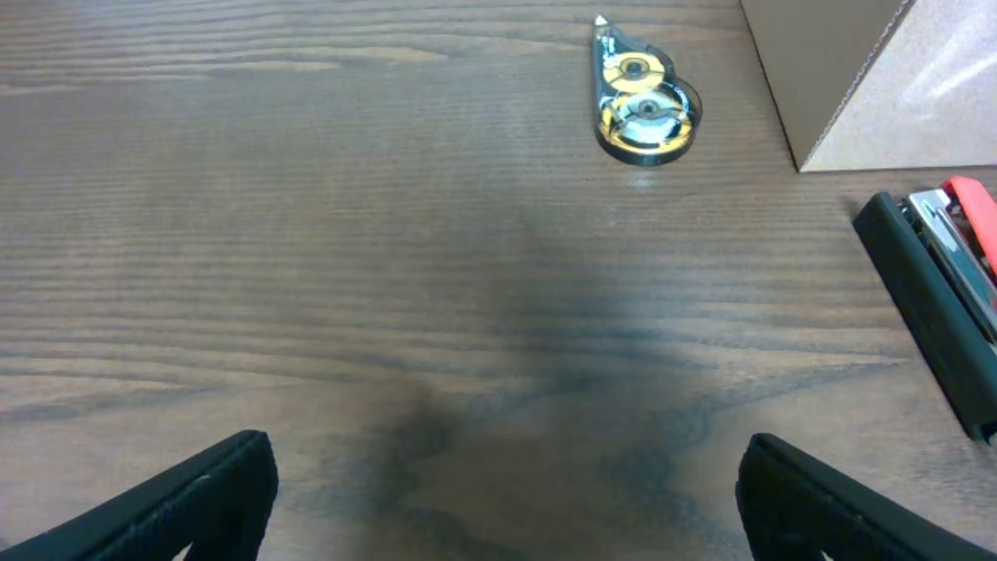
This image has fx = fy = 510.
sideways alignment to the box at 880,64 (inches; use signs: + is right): 5.0
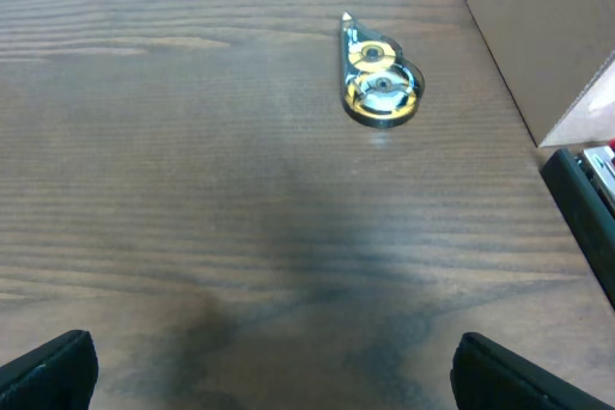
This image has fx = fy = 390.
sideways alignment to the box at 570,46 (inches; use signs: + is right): 5.7
